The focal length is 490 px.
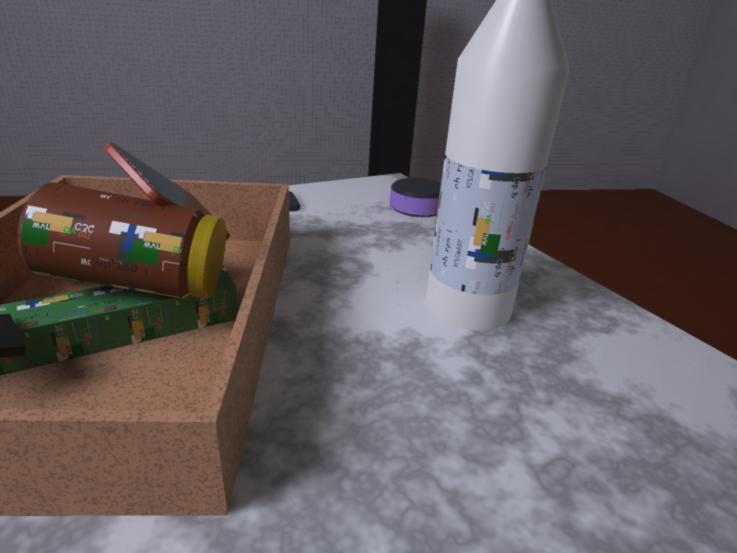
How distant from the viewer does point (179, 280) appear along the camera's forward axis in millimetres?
380

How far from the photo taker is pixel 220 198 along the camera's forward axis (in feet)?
1.910

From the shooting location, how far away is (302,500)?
301 mm

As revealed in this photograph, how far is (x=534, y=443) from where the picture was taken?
352 mm

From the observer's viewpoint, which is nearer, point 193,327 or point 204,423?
point 204,423

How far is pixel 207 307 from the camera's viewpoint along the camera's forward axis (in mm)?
438

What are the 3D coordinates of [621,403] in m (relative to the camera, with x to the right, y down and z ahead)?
(0.203, 0.101, 0.394)

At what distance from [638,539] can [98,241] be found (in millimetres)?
411

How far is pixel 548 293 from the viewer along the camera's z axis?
543 mm

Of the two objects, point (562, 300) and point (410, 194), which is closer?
point (562, 300)

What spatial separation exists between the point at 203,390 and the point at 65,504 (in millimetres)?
115

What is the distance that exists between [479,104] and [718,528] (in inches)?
12.79

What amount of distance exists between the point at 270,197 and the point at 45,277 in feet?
0.814

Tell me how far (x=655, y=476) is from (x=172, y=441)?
1.015 ft

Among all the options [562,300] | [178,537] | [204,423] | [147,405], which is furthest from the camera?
[562,300]

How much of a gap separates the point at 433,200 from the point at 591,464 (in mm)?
443

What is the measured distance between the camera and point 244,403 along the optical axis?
1.099 feet

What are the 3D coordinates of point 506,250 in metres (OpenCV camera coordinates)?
(0.121, -0.023, 0.433)

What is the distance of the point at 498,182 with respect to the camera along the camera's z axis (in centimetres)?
40.2

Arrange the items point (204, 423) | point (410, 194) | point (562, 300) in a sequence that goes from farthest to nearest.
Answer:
point (410, 194) → point (562, 300) → point (204, 423)

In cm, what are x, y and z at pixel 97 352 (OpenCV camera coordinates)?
(-22.4, 6.3, 40.7)

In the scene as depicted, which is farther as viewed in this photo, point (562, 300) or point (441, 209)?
point (562, 300)

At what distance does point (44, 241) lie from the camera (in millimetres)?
362
